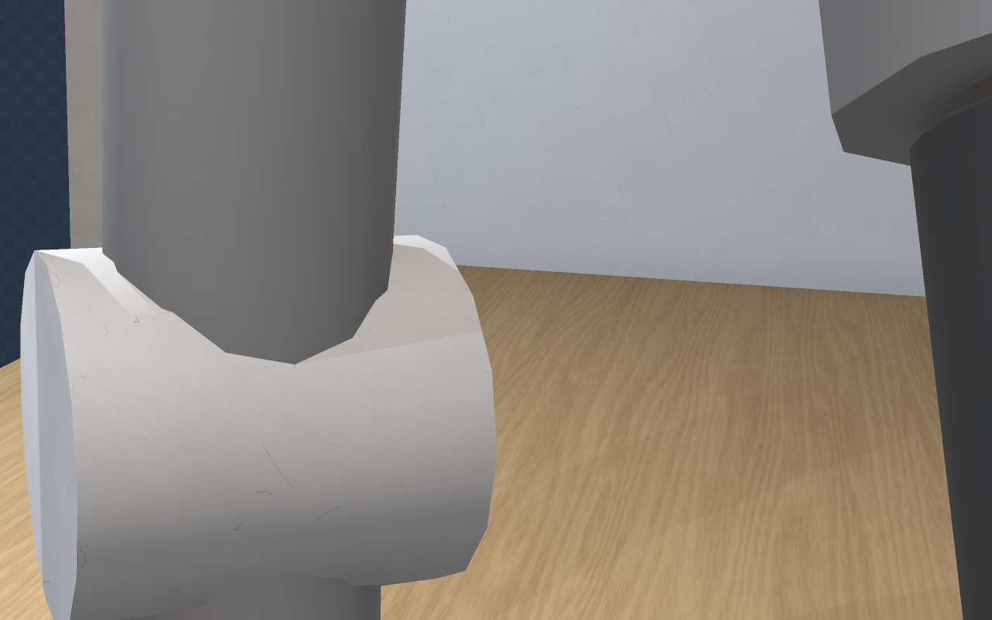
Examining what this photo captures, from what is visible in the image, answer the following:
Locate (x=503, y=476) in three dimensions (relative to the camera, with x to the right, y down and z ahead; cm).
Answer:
(0.5, 10.3, 96.8)

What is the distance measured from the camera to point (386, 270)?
0.450 m

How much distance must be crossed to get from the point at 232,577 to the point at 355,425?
0.182ft

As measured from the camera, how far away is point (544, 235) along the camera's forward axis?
5.323 ft

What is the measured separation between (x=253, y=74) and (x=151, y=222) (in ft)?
0.168

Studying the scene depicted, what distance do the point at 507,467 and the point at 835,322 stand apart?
55.1 centimetres

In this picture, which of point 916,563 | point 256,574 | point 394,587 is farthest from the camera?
point 916,563

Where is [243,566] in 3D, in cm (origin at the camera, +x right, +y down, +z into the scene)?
(-7.0, 7.1, 43.4)

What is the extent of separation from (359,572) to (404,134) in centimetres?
120.0

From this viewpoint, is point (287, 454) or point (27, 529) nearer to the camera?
point (287, 454)

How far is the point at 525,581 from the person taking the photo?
80.2 cm

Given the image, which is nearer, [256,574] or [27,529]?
[256,574]

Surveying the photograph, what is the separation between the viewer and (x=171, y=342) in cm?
42.0

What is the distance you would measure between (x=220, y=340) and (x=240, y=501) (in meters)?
0.044

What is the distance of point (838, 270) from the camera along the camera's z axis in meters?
1.575

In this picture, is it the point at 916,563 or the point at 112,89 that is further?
the point at 916,563

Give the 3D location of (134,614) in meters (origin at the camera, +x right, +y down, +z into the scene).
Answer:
(-0.101, 0.085, 0.436)

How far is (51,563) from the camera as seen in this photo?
45.6 centimetres

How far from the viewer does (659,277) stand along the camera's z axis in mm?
1609

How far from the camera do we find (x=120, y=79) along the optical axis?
41.7 cm

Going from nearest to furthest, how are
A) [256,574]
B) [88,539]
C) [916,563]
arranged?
[88,539] < [256,574] < [916,563]

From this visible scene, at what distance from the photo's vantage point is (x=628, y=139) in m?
1.586

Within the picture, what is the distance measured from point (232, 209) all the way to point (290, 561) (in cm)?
10.2
